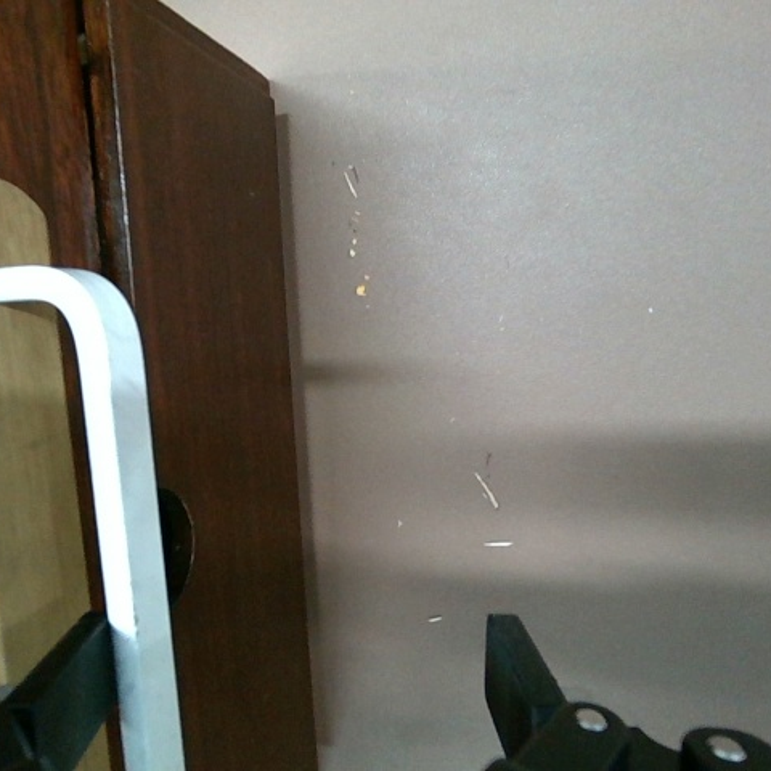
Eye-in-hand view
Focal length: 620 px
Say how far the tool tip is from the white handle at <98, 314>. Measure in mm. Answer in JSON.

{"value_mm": 95}

